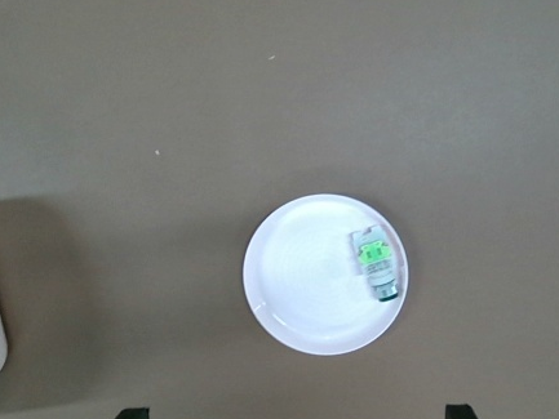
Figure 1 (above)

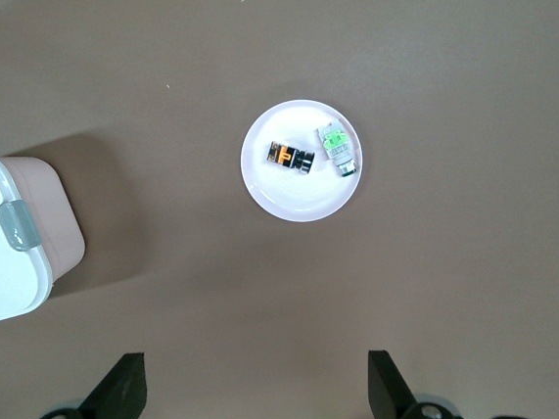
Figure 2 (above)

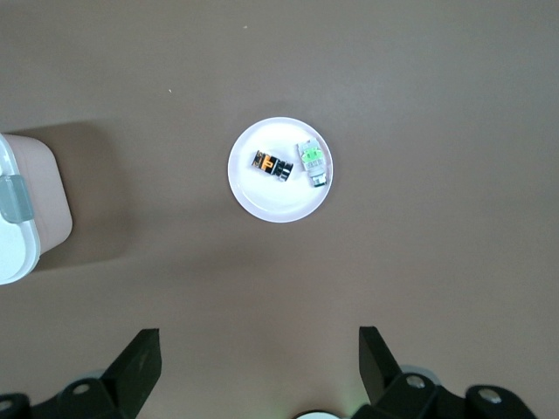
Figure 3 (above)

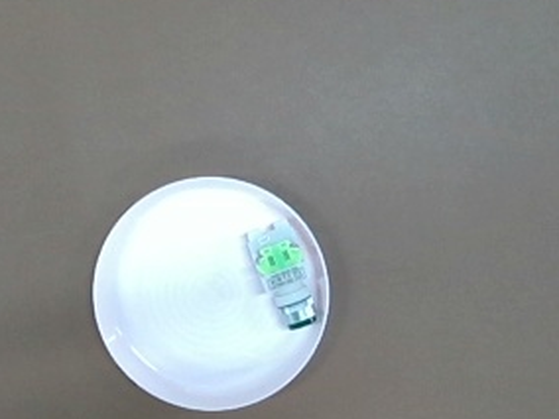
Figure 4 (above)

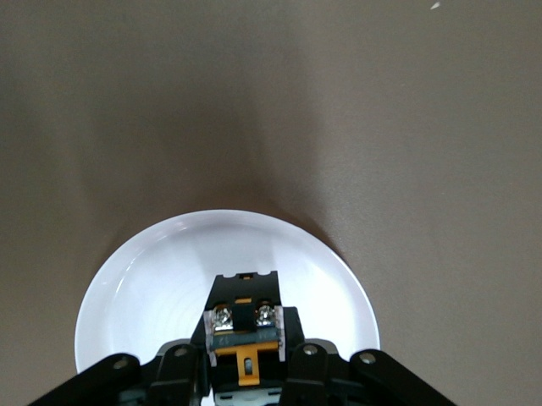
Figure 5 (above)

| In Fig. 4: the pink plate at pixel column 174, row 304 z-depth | 60 cm. |
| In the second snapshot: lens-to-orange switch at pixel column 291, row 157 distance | 56 cm. |
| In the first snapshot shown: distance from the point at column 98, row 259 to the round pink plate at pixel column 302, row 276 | 24 cm. |
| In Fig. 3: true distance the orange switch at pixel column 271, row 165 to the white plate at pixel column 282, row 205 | 8 cm. |
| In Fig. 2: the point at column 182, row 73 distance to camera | 58 cm. |
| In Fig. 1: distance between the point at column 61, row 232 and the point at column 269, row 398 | 31 cm. |
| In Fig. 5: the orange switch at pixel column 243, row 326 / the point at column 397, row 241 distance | 12 cm. |
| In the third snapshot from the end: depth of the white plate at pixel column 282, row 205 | 62 cm. |
